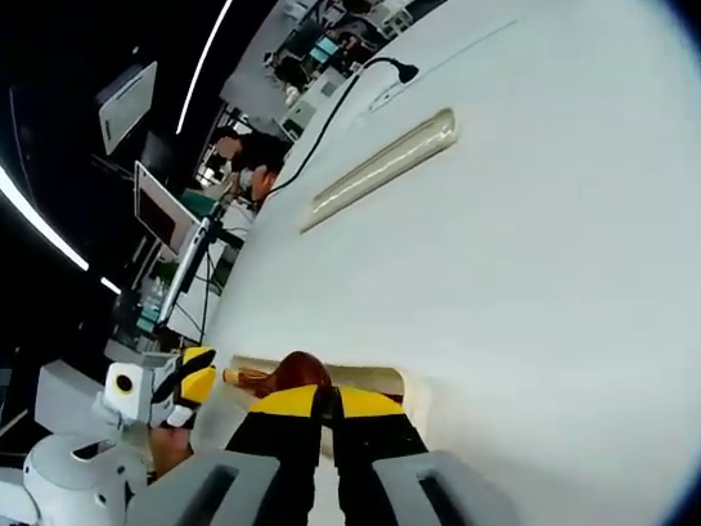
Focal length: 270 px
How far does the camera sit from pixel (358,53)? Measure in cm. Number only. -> 322.3
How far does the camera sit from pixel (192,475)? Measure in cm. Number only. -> 4.1
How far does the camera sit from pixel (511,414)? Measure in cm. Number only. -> 8.0
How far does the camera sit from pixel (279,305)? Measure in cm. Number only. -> 29.8
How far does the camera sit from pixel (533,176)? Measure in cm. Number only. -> 12.2
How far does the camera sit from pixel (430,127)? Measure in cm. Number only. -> 23.2
